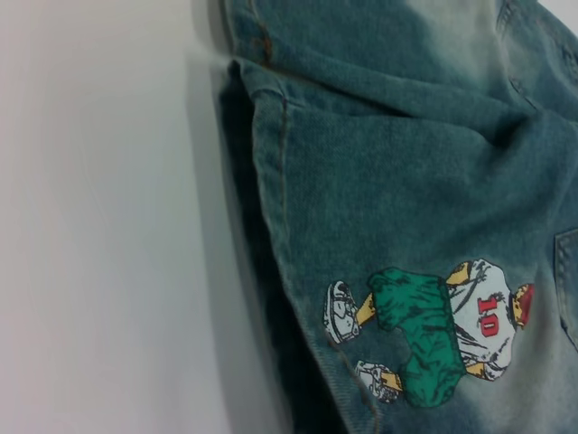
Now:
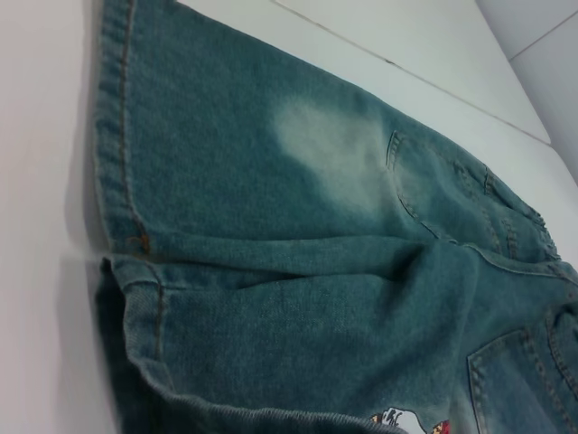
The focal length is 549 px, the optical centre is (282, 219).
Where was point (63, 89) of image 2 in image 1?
out of view
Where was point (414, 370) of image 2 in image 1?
[507, 230]
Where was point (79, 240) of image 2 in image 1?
[204, 38]
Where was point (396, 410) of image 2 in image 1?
[486, 263]
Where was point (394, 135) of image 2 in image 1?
[506, 4]
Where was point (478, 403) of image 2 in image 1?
[560, 280]
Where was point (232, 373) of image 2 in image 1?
[339, 192]
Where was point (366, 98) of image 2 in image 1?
out of view
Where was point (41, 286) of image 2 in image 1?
[171, 72]
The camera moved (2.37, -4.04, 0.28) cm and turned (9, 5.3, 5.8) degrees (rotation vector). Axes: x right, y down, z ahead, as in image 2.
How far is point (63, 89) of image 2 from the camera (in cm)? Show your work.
In image 1: out of view, so can't triangulate
Estimated depth ≈ 25.0 cm
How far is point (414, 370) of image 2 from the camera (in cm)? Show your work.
In image 1: (507, 230)
Lens distortion: small
Corrected for the turn = (507, 230) rotated by (-9, -5.3, -5.8) degrees = (456, 295)
Parallax in y = 295 − 370 = -75 px
Pixels from centre = 295 − 219 = 76 px
Depth = (focal length × move down − pixels from centre × move ahead) ÷ parallax = (549 × (-4.04) − 76 × 0.28) ÷ (-75) = (-2217.96 − 21.28) ÷ (-75) = -2239.24 ÷ (-75) = 29.9 cm
